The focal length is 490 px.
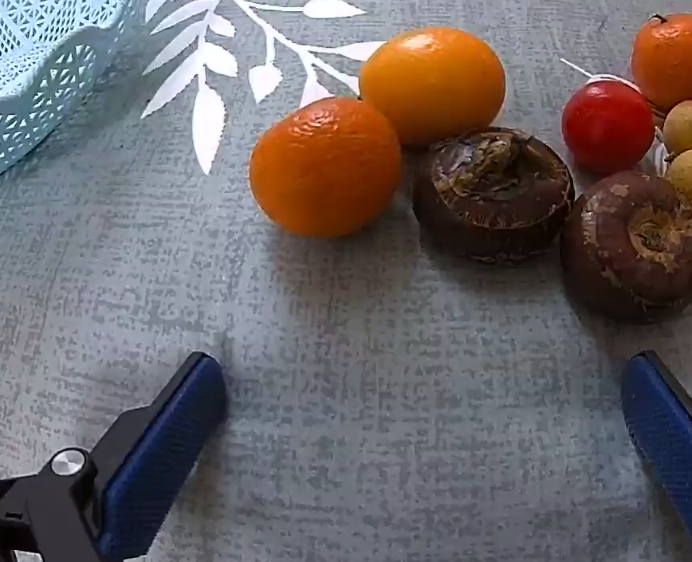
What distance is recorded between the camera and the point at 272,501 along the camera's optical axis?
102 mm

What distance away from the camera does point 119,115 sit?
0.583 feet

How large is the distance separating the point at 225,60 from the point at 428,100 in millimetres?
101

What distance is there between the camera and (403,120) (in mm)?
135

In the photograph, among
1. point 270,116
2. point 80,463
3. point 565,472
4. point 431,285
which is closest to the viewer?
point 80,463

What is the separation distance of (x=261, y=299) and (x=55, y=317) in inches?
2.66

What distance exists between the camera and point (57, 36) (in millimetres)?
213

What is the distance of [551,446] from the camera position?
0.325 feet

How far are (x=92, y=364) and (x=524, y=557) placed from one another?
117mm

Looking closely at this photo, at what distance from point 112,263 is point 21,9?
0.668 feet

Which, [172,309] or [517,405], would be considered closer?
[517,405]

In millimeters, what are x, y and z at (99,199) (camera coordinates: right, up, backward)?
(-86, 25, -153)

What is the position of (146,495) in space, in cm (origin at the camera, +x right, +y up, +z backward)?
(-3.7, -3.9, -7.8)

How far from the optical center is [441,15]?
0.613ft

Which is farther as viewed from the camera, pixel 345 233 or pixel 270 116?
pixel 270 116

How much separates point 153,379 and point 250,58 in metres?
0.132

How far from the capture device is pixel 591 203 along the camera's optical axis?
0.107 m

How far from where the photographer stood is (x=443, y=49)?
0.416 ft

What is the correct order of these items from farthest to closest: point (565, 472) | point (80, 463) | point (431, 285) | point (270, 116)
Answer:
point (270, 116) → point (431, 285) → point (565, 472) → point (80, 463)

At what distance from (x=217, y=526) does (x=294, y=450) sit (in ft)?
0.087

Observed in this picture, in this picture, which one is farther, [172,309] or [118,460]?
[172,309]

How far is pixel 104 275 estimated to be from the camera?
0.137 metres

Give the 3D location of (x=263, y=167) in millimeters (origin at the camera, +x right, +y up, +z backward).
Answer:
(-20, 27, -116)
